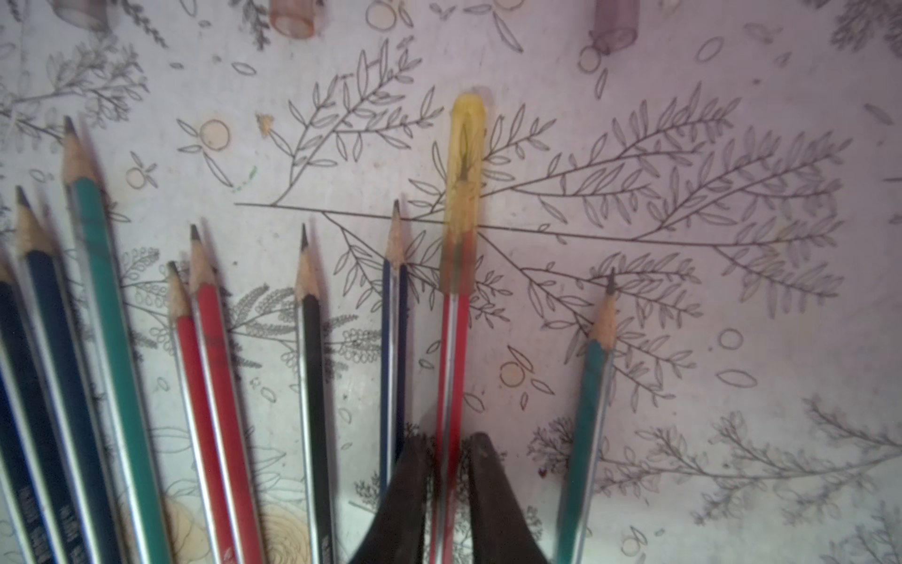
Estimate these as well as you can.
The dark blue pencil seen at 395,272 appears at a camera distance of 9.2 centimeters.
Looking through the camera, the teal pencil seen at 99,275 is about 9.2 centimeters away.
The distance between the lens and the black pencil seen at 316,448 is 9.7 centimeters.
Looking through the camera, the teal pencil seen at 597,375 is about 9.1 centimeters away.
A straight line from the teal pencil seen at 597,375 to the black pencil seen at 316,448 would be 8.6 centimeters long.
